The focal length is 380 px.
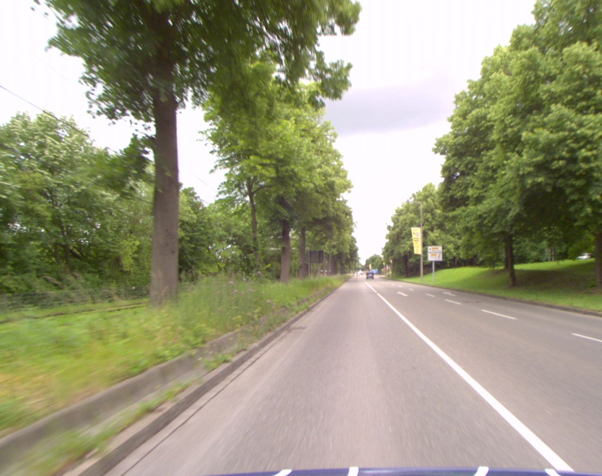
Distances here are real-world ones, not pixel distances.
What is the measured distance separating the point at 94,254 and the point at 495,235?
33608 mm

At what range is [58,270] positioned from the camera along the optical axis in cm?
2798

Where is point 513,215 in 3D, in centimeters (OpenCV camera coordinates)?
(1041, -113, 1756)

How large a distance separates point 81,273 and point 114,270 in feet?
20.8

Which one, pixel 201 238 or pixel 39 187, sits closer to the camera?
pixel 39 187

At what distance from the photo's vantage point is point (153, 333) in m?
6.21

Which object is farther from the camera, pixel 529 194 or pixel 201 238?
pixel 201 238

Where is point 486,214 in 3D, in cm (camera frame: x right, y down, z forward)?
(1119, -141, 2185)

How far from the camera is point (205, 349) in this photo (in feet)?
21.8

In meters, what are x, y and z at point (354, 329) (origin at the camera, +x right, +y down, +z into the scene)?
(1.56, 2.62, 10.59)

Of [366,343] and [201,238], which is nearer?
[366,343]

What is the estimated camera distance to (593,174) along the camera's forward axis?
13084mm

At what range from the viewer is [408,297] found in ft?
71.4

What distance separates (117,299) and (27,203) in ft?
32.0

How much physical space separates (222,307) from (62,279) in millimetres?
23794

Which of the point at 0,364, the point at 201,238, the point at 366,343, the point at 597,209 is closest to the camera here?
the point at 0,364

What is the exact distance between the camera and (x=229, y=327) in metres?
8.39

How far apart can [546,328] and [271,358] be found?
24.4 feet

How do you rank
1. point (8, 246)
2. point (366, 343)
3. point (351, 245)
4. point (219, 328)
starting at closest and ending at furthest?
point (219, 328) < point (366, 343) < point (8, 246) < point (351, 245)

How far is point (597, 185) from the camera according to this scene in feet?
44.7

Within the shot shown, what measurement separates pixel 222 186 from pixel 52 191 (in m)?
17.9

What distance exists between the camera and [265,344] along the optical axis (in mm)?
8592

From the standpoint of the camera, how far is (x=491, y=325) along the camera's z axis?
10.2 metres
